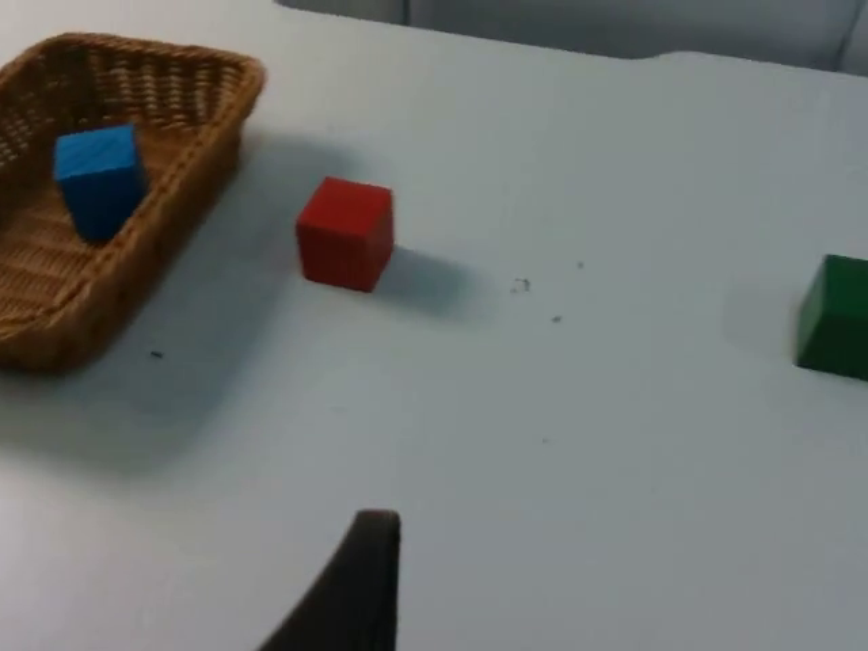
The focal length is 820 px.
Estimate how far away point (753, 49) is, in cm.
76.0
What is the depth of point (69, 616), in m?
0.407
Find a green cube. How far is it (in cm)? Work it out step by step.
Position in the image: (834, 313)
Opposite edges: (830, 254), (830, 373)
Size in the image = 373 - 254 = 119 px
Real size ≈ 7.0 cm
Distance from the camera = focal length * real size / size in the image = 820 * 7.0 / 119 = 48.2 cm
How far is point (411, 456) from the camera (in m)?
0.463
